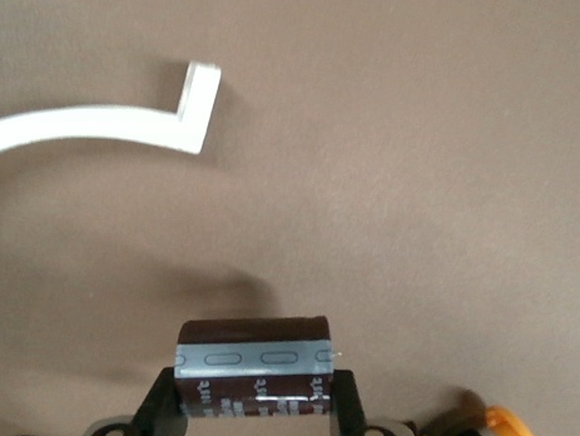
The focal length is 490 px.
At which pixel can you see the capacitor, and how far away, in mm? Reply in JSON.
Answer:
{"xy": [254, 371], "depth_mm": 137}

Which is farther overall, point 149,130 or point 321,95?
point 321,95

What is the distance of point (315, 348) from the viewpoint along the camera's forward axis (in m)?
0.140

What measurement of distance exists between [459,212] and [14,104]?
16.4 centimetres

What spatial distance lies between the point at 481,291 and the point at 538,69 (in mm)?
94

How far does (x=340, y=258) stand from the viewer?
0.610 feet

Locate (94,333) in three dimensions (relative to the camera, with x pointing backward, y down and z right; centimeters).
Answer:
(-16.4, 4.0, -6.7)

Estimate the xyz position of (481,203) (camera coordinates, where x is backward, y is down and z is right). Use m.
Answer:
(-0.200, -0.006, 0.079)

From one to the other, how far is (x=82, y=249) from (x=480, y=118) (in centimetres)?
15.7

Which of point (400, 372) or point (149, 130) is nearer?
point (149, 130)

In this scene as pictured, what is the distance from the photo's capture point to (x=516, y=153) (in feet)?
0.660

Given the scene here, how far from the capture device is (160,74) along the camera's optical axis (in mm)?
157

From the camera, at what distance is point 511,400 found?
222mm

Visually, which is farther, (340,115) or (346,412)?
(340,115)

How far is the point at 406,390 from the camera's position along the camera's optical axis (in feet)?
0.669

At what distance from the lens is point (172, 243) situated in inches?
6.57

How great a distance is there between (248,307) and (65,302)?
0.205 ft

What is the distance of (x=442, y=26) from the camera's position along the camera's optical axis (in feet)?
0.600
